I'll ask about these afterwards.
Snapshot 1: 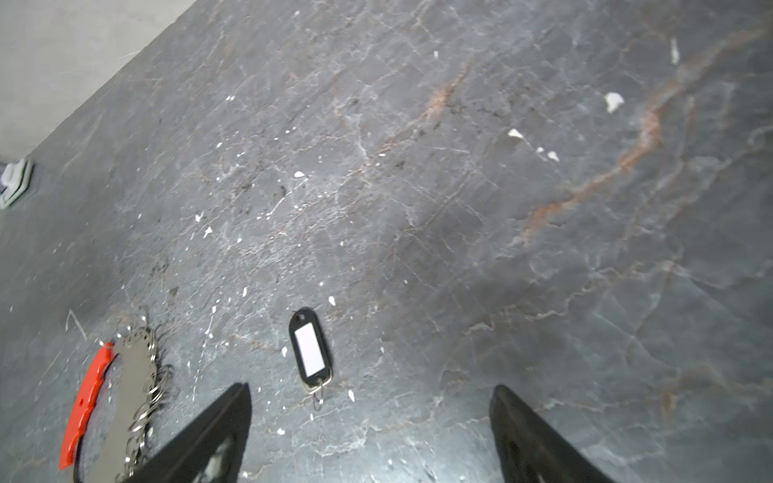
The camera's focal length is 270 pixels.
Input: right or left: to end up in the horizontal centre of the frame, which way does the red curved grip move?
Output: Right
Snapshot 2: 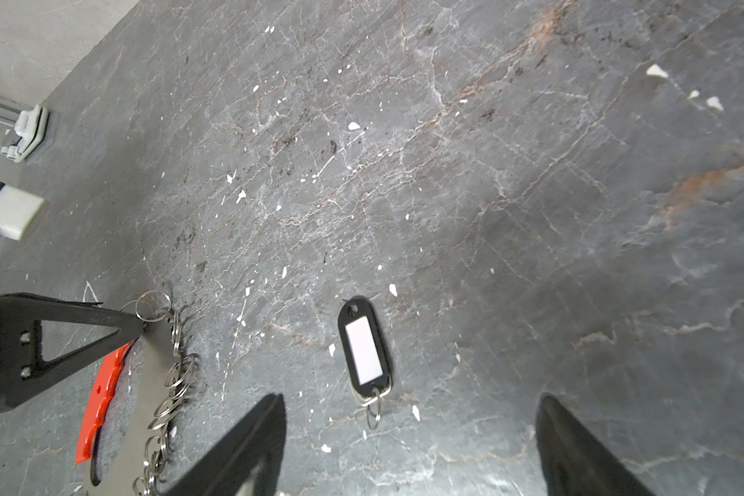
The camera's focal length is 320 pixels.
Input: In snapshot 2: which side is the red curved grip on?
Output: Left
